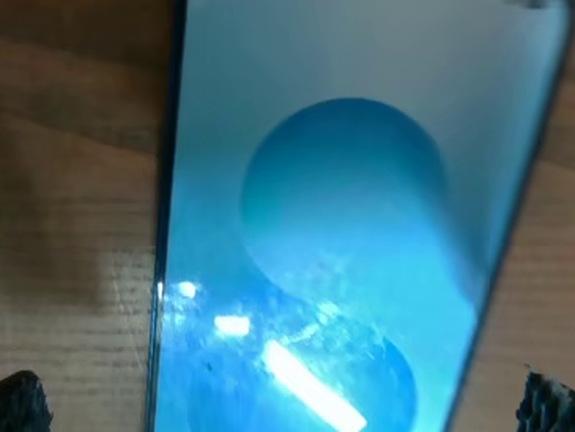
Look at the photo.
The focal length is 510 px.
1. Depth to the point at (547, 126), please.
Maybe 11.2 centimetres.
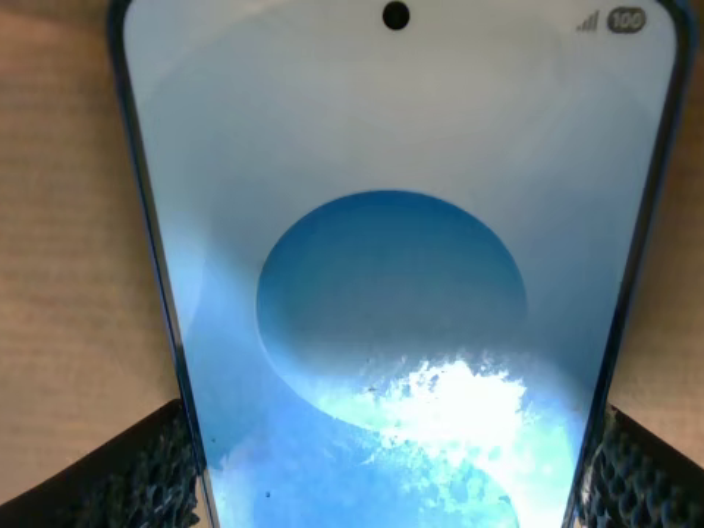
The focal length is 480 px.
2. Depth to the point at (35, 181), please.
Maybe 8.2 centimetres.
